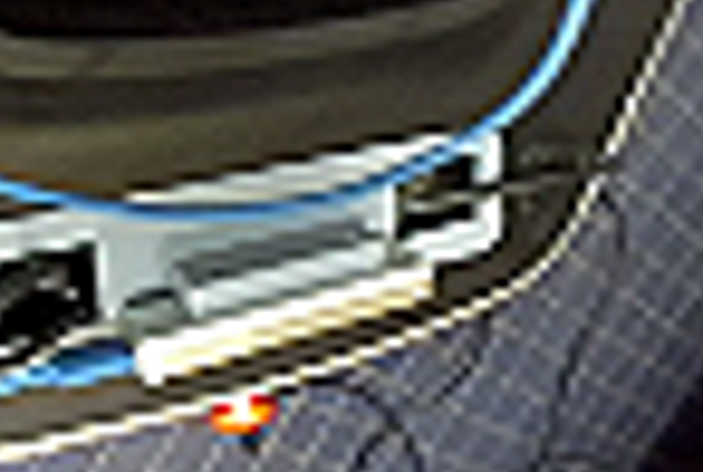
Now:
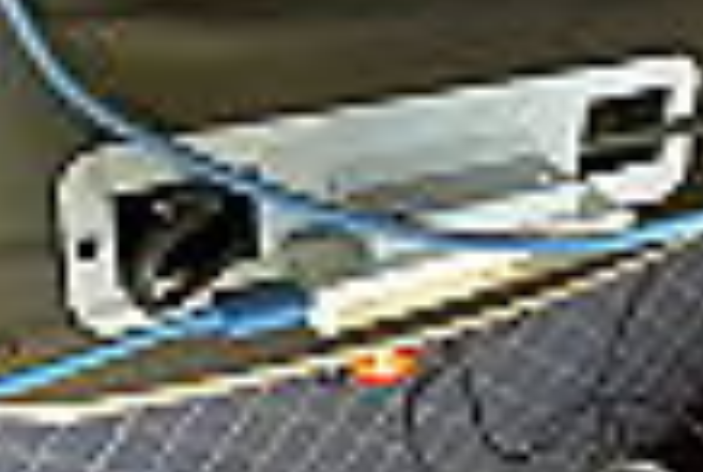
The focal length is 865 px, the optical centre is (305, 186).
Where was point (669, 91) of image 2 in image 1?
[475, 159]
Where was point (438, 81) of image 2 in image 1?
[253, 162]
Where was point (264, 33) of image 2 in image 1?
[86, 130]
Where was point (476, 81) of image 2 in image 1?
[289, 160]
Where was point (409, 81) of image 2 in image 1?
[225, 163]
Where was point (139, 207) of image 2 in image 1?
out of view
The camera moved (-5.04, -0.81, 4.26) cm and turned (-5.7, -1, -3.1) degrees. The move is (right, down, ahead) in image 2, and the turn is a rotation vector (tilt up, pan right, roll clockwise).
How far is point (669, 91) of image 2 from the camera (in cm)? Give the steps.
Same point in image 1: (475, 159)
Lens distortion: small
With the camera's turn undone = (475, 159) rotated by (5.7, 1, 3.1) degrees = (496, 82)
Shift in x = 496 − 669 = -173 px
Pixels from centre = 496 − 305 = 191 px
Depth = (focal length × move right − pixels from centre × move ahead) / shift = (865 × (-5.04) − 191 × 4.26) / (-173) = (-4359.6 − 813.66) / (-173) = -5173.26 / (-173) = 29.9 cm
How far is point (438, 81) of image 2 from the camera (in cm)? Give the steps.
Same point in image 1: (253, 162)
Lens distortion: small
With the camera's turn undone = (253, 162) rotated by (5.7, 1, 3.1) degrees = (272, 73)
Shift in x = 272 − 438 = -166 px
Pixels from centre = 272 − 305 = -33 px
Depth = (focal length × move right − pixels from centre × move ahead) / shift = (865 × (-5.04) − (-33) × 4.26) / (-166) = (-4359.6 − (-140.58)) / (-166) = -4219.02 / (-166) = 25.4 cm
